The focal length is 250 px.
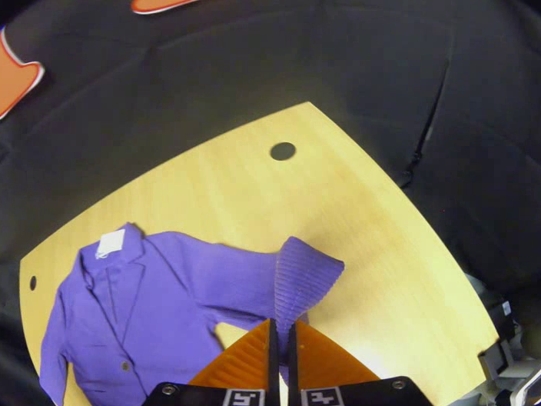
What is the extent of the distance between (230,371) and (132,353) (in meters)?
0.37

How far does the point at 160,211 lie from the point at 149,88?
27.4cm

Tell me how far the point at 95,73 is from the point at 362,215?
19.77 inches

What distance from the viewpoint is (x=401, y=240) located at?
34.3cm

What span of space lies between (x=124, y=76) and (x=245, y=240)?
37.1cm

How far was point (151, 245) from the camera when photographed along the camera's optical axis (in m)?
0.42

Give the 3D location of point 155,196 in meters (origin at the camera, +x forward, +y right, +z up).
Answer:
(0.500, -0.251, 0.020)

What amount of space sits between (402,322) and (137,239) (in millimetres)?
479

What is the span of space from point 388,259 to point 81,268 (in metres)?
0.60

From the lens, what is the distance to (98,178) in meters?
0.47

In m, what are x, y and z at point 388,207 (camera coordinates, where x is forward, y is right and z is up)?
(0.382, 0.197, -0.007)

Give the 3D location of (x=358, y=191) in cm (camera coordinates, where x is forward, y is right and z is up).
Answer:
(41.1, 15.3, 2.5)

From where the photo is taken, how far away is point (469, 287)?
0.884 feet

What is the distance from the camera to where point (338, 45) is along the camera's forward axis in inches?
15.45

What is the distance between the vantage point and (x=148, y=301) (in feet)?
1.17

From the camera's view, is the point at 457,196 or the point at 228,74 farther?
the point at 457,196

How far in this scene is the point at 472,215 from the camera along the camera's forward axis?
0.66 meters

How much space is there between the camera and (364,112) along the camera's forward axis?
1.938 feet

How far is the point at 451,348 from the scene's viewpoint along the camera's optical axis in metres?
0.22

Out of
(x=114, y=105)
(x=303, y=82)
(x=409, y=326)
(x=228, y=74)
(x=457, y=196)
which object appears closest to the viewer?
(x=409, y=326)

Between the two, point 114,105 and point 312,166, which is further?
point 312,166

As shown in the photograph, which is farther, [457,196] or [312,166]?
[457,196]

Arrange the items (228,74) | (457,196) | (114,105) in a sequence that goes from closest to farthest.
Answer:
(114,105), (228,74), (457,196)
